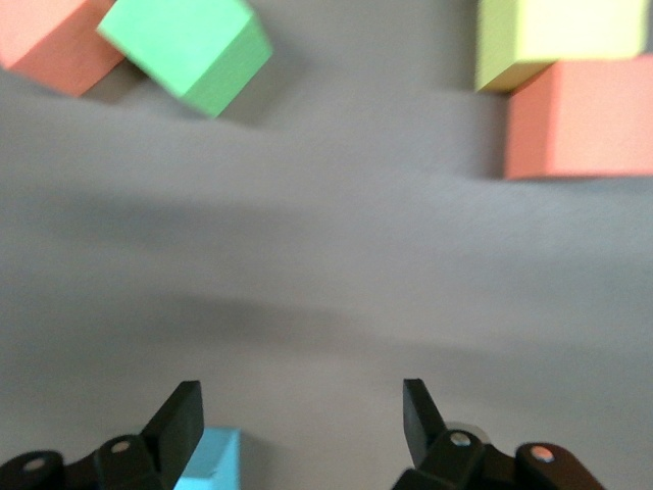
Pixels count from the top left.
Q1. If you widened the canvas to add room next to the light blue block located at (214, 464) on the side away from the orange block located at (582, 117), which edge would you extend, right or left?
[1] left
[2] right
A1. [1] left

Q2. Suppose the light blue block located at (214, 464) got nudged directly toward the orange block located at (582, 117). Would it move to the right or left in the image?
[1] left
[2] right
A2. [2] right

